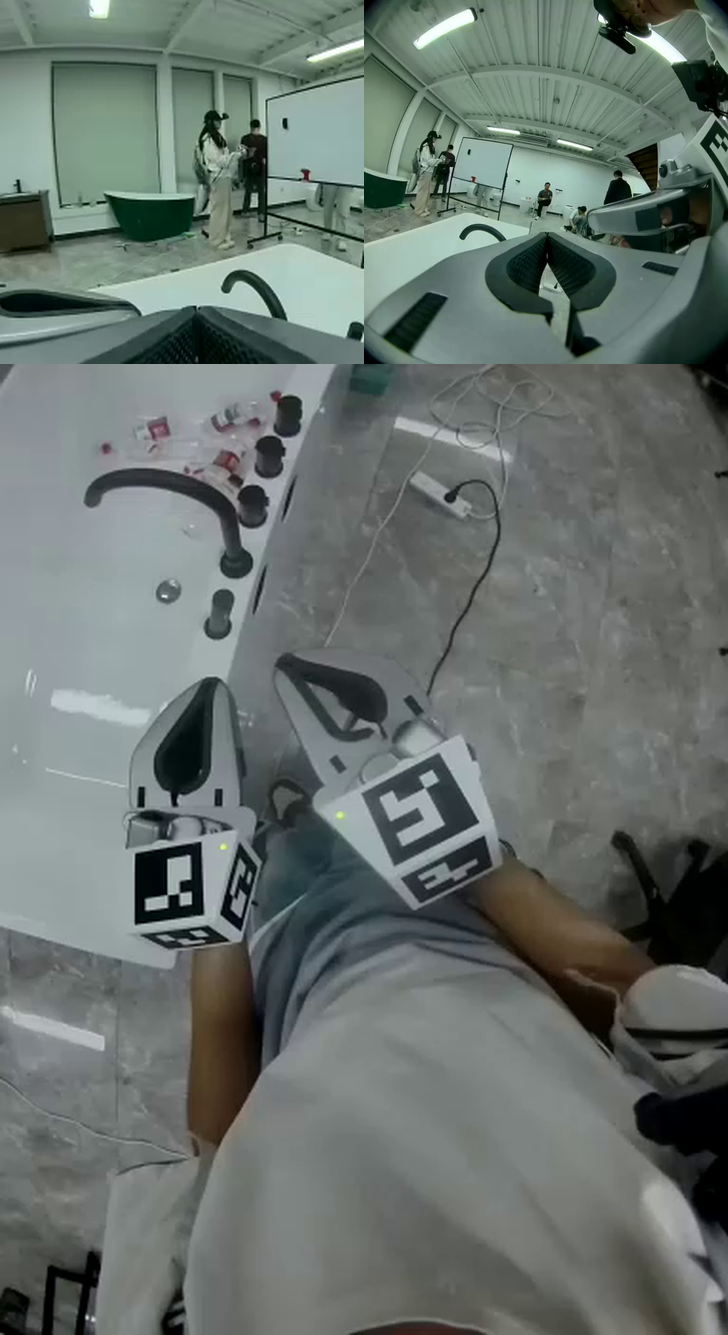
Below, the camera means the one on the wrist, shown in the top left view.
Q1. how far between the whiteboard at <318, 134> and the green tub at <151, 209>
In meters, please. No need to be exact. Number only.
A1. 2.50

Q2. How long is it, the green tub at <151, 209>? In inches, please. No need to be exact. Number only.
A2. 52

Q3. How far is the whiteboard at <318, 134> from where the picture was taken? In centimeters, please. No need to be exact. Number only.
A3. 241

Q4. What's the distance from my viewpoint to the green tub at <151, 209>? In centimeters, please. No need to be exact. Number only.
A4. 347

